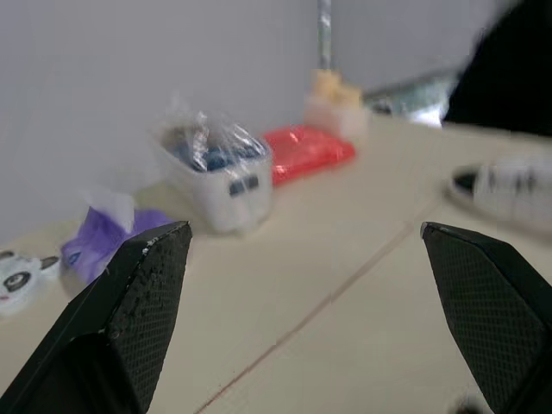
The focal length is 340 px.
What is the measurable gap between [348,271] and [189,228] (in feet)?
0.899

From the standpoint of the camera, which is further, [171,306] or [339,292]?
[339,292]

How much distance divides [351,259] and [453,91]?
0.763m

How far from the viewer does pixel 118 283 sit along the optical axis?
0.205 feet

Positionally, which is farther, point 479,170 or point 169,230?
point 479,170

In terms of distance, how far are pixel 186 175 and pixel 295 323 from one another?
0.699 feet

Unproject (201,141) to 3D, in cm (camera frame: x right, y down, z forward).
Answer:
(-9.7, -8.7, 44.1)

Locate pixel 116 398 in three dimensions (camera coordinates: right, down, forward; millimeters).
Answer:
(-28, 34, 60)

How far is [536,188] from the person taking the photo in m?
0.364

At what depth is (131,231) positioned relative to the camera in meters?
0.362

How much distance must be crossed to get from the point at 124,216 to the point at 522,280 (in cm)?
35.7

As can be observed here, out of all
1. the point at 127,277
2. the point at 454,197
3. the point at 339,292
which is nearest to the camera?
the point at 127,277

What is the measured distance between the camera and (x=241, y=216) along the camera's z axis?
1.411ft

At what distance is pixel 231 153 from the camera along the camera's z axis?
43.3cm

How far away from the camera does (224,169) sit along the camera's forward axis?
1.358ft

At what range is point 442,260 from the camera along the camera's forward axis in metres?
0.089

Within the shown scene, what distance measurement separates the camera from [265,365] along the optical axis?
26.4 centimetres

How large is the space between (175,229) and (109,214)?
31.7cm

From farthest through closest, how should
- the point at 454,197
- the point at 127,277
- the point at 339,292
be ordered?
the point at 454,197, the point at 339,292, the point at 127,277

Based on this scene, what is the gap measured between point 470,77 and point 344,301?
807 mm

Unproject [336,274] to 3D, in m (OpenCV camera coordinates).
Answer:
(0.062, 0.068, 0.348)

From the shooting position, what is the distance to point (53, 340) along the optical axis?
0.055m

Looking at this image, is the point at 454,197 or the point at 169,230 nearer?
the point at 169,230
